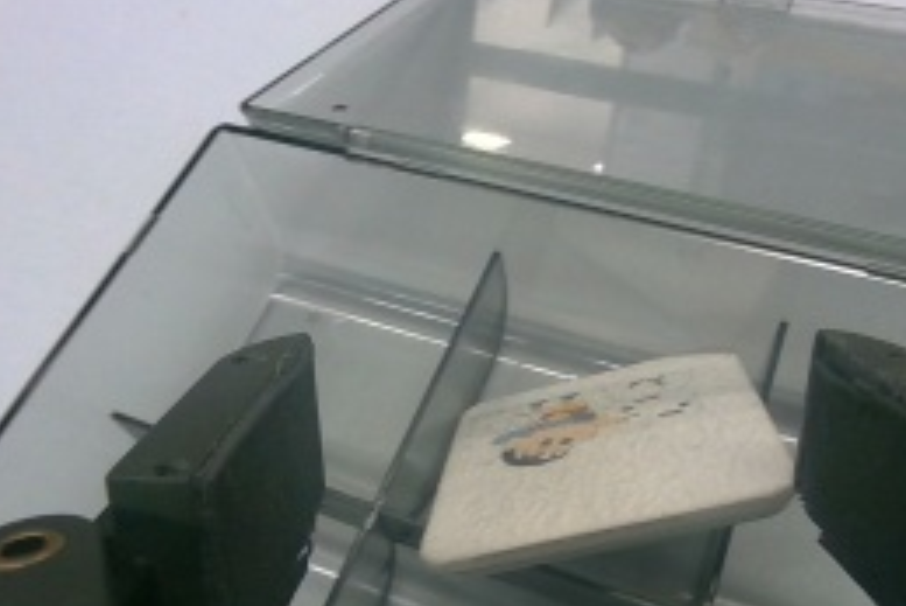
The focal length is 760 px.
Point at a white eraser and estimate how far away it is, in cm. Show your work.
Position in the image: (610, 460)
Edges: (434, 495), (773, 425)
Size in pixels = sqrt((773 - 434)^2 + (495 - 425)^2) = 346 px
Actual size ≈ 5.6 cm
Depth = focal length * actual size / size in pixels = 760 * 5.6 / 346 = 12.3 cm
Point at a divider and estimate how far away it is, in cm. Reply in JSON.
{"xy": [442, 422], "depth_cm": 15.0}
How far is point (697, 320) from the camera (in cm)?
15.4
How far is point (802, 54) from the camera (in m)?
0.22
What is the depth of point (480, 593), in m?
0.15
